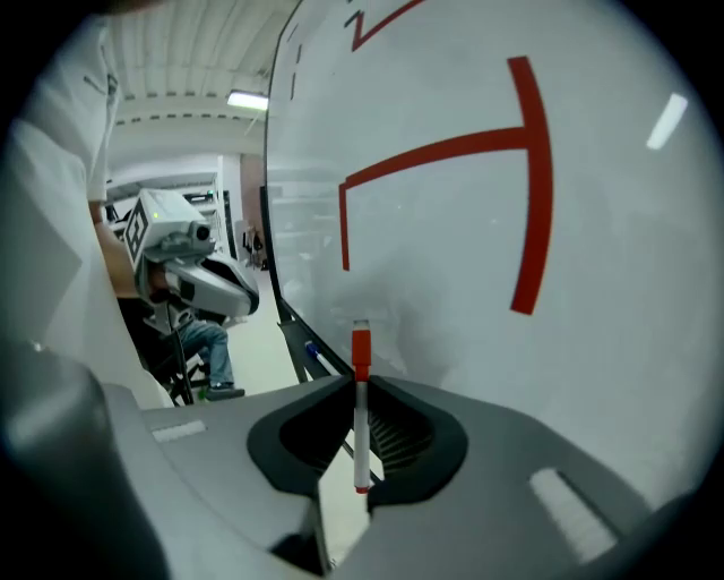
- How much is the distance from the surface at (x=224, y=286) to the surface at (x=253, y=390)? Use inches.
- ~49.7 in
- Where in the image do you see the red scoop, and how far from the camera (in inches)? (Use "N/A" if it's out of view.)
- N/A
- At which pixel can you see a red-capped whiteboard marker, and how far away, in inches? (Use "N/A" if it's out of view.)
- (x=360, y=397), 4.1 in
